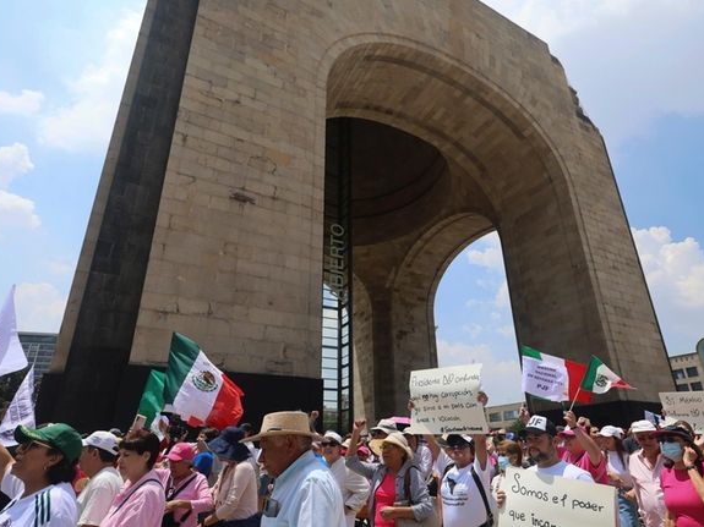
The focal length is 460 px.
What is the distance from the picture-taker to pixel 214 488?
4264 millimetres

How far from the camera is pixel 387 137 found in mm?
20289

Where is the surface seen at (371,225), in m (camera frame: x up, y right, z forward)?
(1.85, 0.99, 22.45)

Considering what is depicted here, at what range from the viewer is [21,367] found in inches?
130

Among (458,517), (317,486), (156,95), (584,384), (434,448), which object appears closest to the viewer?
(317,486)

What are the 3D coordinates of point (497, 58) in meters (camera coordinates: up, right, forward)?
(6.74, 4.79, 14.87)

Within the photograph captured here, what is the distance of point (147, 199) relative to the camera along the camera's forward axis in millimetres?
8286

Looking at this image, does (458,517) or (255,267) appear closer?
(458,517)

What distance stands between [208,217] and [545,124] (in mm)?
11716

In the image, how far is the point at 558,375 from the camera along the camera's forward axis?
6.31 m

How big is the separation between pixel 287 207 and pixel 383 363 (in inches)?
489

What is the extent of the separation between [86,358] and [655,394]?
44.3 feet

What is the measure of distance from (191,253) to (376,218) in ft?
49.5

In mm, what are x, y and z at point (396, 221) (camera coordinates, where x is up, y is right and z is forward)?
(1987, 2136, 21904)

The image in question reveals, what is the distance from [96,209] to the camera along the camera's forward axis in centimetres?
803

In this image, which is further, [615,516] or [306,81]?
[306,81]

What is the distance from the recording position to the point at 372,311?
21.4 metres

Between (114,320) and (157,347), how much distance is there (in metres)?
0.96

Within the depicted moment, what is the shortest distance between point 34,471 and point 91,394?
5293mm

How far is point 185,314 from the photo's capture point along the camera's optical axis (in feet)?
24.5

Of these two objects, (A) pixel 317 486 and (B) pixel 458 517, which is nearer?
(A) pixel 317 486

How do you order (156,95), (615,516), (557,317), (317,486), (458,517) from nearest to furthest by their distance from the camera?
(317,486) → (615,516) → (458,517) → (156,95) → (557,317)

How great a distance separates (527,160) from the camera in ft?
49.8
